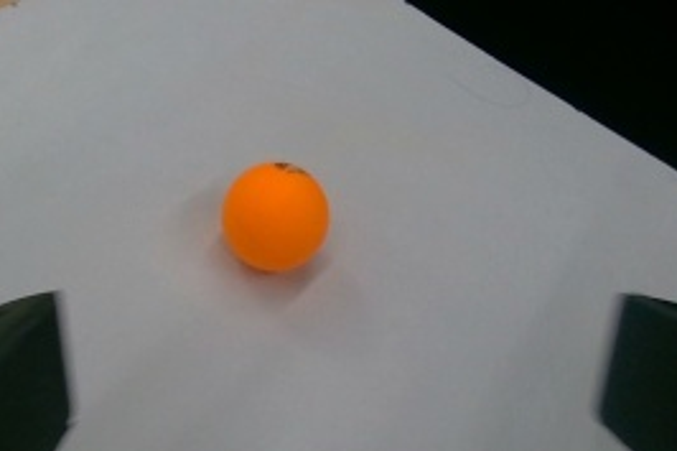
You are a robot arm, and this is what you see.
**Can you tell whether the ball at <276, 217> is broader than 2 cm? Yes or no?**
yes

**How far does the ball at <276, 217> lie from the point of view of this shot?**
19.3 cm

